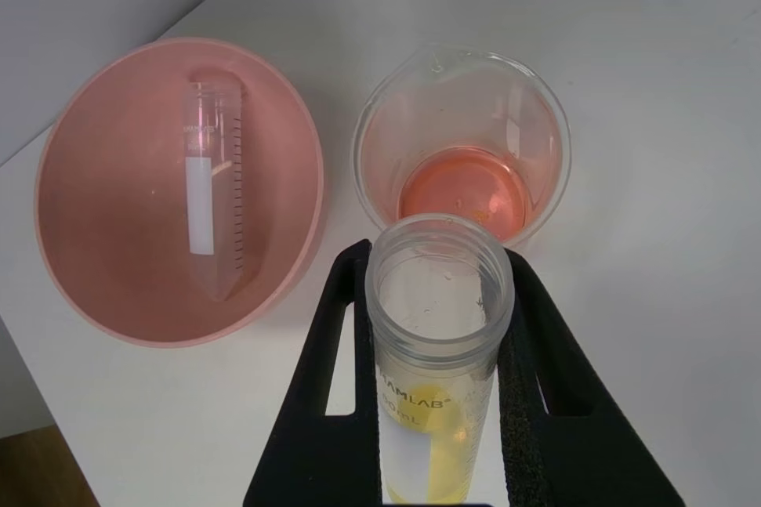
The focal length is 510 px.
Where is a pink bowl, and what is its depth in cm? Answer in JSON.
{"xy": [110, 186], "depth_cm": 28.0}
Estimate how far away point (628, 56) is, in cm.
28.2
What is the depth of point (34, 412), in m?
0.763
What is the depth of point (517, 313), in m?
0.104
